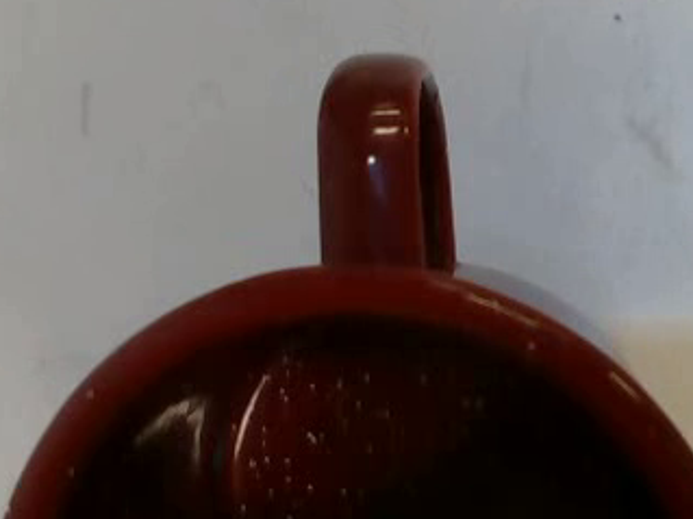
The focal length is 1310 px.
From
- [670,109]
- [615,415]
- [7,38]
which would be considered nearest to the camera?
[615,415]

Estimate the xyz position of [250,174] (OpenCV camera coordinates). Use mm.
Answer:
(-20, -17, 274)

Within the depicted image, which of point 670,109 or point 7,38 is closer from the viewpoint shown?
point 670,109

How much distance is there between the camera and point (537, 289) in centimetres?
26.2

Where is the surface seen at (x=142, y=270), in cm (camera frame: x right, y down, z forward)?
(-4.2, 0.2, 27.9)

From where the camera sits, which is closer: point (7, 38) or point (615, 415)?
point (615, 415)

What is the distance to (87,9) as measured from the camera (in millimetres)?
280

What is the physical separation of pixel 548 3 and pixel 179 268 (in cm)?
9.3

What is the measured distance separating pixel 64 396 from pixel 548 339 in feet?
0.520

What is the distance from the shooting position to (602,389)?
150 mm

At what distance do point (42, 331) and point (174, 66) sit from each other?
0.062m

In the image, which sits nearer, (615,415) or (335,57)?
(615,415)

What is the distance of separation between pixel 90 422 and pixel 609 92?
138 millimetres

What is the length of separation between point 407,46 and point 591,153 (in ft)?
0.141

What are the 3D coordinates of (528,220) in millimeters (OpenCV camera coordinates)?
(37, -8, 262)

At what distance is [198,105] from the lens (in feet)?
0.906

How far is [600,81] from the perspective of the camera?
0.852 ft

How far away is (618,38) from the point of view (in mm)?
259

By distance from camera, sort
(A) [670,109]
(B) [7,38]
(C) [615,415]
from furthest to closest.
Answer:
(B) [7,38] → (A) [670,109] → (C) [615,415]

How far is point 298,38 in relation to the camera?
272 millimetres

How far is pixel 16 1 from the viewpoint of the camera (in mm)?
284

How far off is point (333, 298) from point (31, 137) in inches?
5.72

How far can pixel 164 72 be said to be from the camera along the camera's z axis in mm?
277
